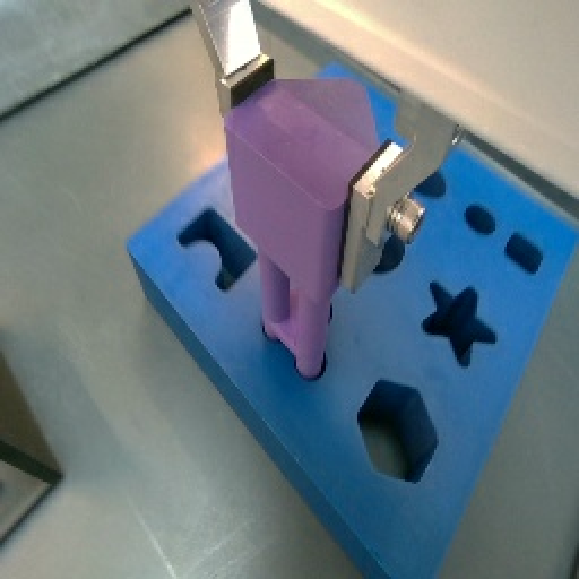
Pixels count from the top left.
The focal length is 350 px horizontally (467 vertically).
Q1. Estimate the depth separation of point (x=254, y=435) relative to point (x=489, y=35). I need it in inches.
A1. 6.5

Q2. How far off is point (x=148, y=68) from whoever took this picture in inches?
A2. 15.6

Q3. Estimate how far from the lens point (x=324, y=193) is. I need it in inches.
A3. 4.3

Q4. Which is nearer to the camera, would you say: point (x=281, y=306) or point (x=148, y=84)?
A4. point (x=281, y=306)

